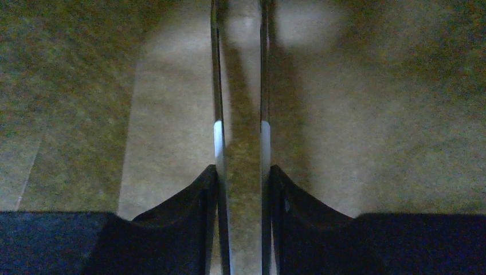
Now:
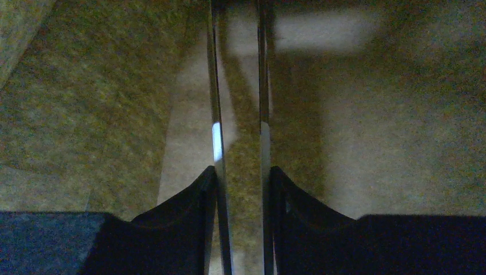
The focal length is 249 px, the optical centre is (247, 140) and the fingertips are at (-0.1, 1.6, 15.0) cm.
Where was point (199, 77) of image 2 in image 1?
[165, 48]
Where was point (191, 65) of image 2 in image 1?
[156, 35]
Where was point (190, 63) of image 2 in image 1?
[155, 33]
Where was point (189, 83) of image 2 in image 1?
[154, 54]
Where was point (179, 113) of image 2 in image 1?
[144, 82]
